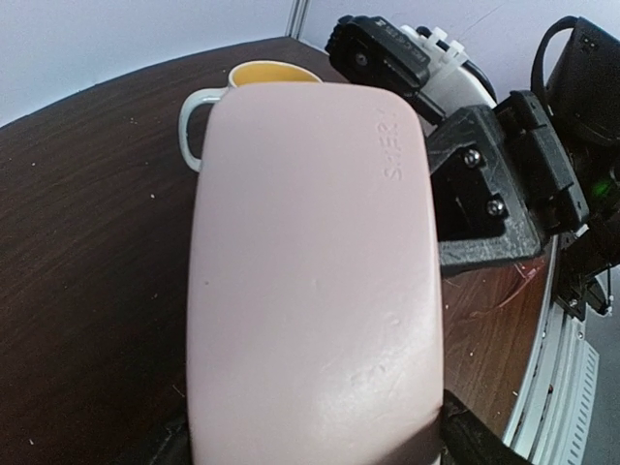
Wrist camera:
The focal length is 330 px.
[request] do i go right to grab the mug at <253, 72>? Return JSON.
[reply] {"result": false}
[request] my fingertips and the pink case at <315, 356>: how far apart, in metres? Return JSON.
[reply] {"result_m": 0.033}
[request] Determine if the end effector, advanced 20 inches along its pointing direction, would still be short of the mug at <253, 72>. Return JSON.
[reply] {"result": false}
